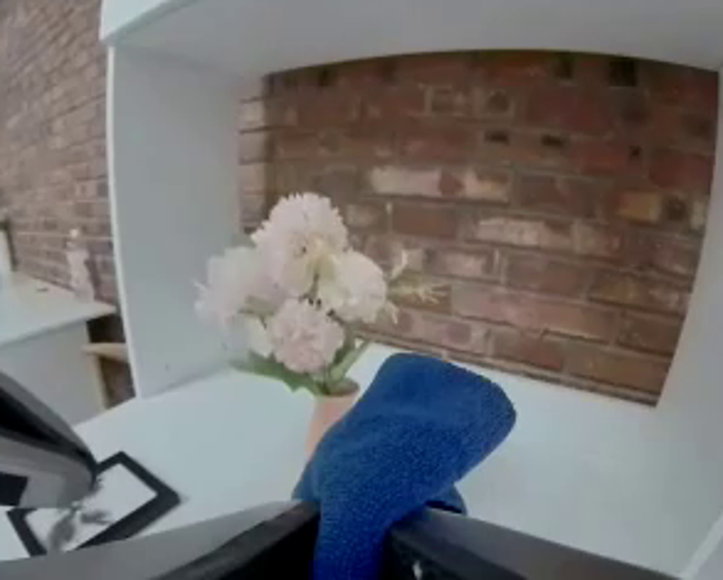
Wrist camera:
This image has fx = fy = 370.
What depth would a depth sensor at the camera report for the cloth near (361, 531)? Answer: 81 millimetres.
how far away is the spot at (48, 373) from the camera in this shot Answer: 794 millimetres.
Which is further off, the spot at (97, 72) or the spot at (178, 28)? Answer: The spot at (97, 72).
Depth reading at the spot at (127, 134)? Answer: 425 millimetres.
Find the distance between the spot at (48, 373) and the cloth near (361, 531). Answer: 1112 millimetres.
What distance is the spot at (470, 124) from the camera at? Answer: 518 millimetres.
What distance is there between the spot at (531, 519) and the spot at (97, 72)? Answer: 1402 millimetres.
What's the depth to the spot at (487, 401)? Answer: 116 millimetres.
